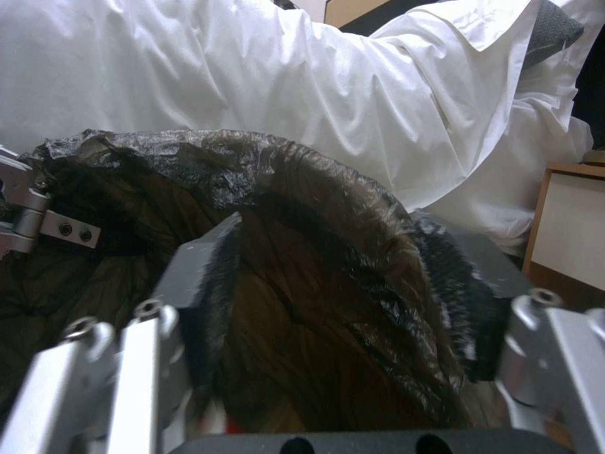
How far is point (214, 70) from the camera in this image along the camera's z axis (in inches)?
15.93

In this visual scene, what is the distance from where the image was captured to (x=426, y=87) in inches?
18.93

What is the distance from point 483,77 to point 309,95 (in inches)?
11.34

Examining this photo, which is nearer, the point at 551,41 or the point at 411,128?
the point at 411,128

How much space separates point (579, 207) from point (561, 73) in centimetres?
25.3

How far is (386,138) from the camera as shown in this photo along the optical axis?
46.9 cm

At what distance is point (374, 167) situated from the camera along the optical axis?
470mm

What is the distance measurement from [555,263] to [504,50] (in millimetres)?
363

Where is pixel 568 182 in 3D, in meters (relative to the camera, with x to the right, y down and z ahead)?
(0.529, -0.067, 0.605)

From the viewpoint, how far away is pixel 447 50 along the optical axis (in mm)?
481

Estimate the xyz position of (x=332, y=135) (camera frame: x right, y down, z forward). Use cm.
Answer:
(4.2, -10.1, 44.7)

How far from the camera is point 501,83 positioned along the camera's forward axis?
0.500m

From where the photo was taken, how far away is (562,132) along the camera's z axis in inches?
26.27

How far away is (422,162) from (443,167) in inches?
1.49

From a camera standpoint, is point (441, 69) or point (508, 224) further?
point (508, 224)

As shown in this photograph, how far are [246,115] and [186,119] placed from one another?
0.257ft

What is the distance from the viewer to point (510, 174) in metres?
0.651

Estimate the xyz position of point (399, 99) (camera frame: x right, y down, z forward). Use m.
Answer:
(0.148, -0.148, 0.472)

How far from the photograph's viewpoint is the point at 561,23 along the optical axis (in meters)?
0.651

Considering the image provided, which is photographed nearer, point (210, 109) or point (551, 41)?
point (210, 109)

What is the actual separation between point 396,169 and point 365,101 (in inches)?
3.67
